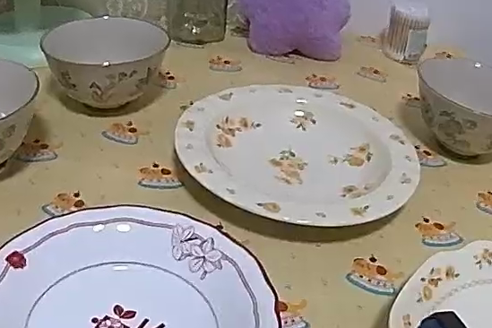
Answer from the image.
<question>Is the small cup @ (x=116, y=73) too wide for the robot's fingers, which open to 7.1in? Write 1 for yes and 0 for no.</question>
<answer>0</answer>
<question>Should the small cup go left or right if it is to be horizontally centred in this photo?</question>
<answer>Right.</answer>
